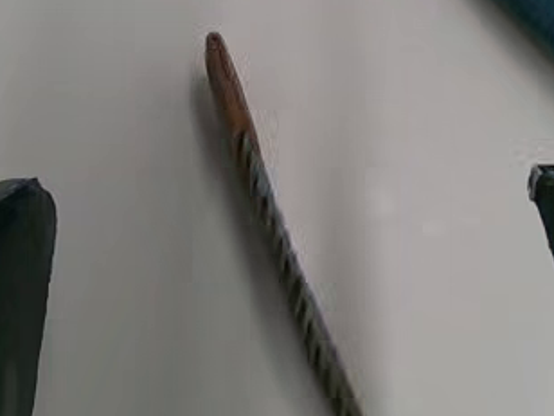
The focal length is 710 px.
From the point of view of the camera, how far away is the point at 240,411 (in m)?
0.171

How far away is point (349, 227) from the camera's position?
0.182m

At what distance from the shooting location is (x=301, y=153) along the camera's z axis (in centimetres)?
18.6

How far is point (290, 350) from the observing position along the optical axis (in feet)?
0.573

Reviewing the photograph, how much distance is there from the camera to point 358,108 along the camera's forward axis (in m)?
0.192

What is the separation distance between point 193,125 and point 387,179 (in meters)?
0.053

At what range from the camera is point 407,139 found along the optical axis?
0.626 ft

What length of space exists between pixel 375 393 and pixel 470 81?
89mm

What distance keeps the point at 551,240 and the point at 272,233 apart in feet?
0.270

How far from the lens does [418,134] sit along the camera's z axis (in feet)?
0.629

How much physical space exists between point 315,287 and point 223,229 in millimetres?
27

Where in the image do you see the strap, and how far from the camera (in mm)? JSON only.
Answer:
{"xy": [276, 229], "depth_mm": 173}

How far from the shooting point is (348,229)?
0.597ft

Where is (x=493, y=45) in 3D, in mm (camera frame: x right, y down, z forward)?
(62, -47, 200)

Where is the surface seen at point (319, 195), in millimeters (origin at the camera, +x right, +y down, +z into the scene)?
(11, -4, 184)
